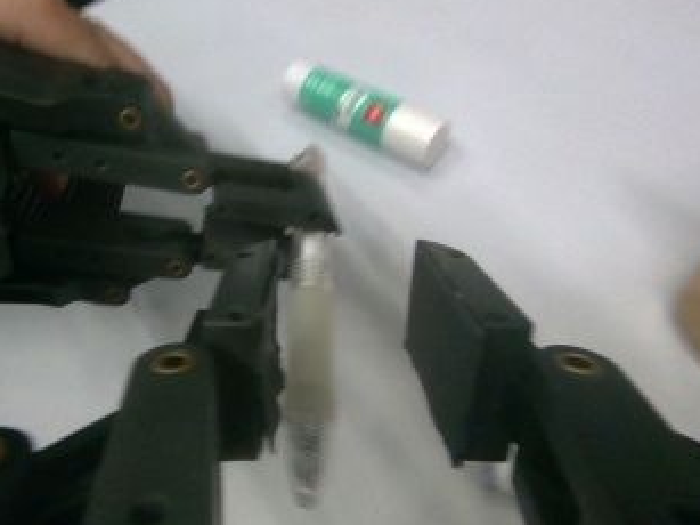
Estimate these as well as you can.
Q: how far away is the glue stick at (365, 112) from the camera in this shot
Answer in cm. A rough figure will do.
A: ~26 centimeters
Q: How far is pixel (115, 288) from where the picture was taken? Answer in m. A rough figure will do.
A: ~0.15 meters
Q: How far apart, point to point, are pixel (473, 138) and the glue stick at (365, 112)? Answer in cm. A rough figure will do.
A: ~6 centimeters
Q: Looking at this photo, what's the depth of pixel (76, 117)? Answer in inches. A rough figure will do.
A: ~4 inches
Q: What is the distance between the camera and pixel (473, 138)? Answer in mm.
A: ~272 millimeters
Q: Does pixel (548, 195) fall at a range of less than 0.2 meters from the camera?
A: no
